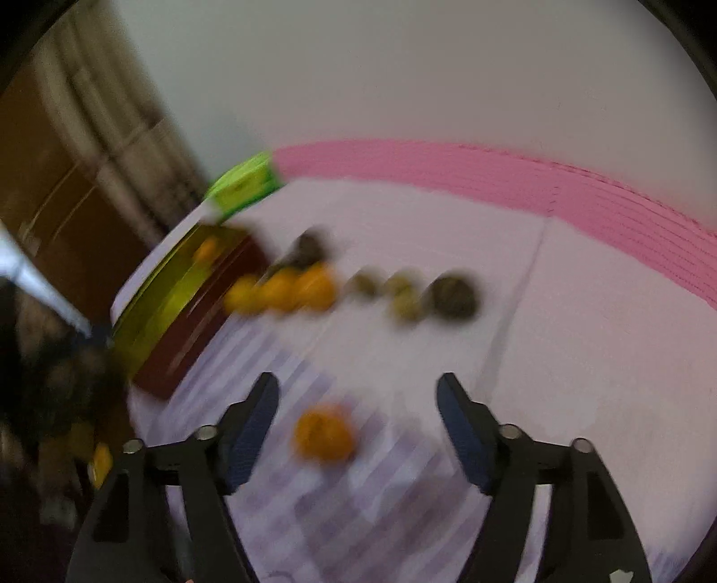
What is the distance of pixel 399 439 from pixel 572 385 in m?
0.125

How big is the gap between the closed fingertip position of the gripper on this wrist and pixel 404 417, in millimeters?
62

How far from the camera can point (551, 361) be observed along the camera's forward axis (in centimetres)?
15.5

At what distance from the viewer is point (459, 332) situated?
193 mm

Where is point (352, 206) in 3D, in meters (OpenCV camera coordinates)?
(-0.006, -0.123, 0.336)

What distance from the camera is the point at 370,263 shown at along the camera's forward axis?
0.264m

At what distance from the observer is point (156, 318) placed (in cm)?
33.6

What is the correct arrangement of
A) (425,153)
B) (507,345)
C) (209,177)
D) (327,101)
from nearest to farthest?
1. (507,345)
2. (425,153)
3. (327,101)
4. (209,177)

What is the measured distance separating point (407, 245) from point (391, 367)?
0.418ft

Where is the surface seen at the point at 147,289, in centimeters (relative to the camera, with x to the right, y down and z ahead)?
(-31.3, -2.2, 32.9)

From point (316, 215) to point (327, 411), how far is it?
0.866 ft

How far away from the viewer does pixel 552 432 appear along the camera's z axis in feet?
0.421

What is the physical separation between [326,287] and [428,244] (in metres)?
0.107

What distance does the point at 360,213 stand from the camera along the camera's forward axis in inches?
12.65

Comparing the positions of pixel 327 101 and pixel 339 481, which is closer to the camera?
pixel 339 481

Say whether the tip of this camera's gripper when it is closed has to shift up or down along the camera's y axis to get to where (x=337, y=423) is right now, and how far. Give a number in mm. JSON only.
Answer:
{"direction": "down", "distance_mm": 33}

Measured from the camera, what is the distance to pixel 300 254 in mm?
271

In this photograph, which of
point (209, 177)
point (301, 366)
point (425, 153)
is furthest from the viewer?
point (209, 177)

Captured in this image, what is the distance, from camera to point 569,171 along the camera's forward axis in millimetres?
264

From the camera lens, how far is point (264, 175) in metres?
0.418

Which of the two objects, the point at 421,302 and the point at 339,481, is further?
the point at 421,302

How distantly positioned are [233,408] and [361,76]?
0.507 meters

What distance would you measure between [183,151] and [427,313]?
1.337 meters

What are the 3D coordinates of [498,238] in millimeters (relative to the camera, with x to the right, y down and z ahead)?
(135, -63, 236)

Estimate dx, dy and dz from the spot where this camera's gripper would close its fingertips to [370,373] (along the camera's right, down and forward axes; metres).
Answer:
(0.009, 0.013, 0.066)

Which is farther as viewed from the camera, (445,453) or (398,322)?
(398,322)

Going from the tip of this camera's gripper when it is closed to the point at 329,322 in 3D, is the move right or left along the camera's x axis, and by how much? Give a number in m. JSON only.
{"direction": "left", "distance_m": 0.024}
